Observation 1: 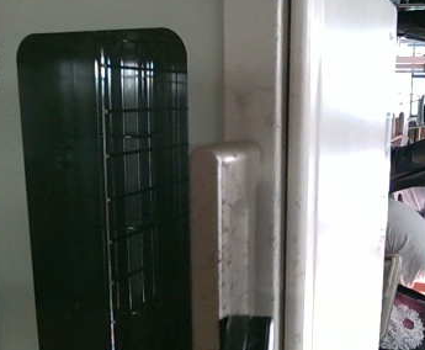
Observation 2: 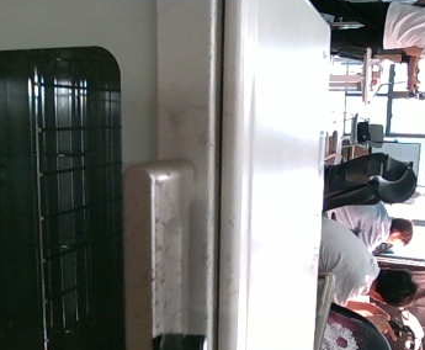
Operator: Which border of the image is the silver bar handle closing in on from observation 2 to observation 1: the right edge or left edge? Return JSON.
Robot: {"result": "right edge"}
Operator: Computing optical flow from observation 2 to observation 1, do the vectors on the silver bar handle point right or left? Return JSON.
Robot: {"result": "right"}
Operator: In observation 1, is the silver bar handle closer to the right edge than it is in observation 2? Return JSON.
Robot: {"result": "yes"}
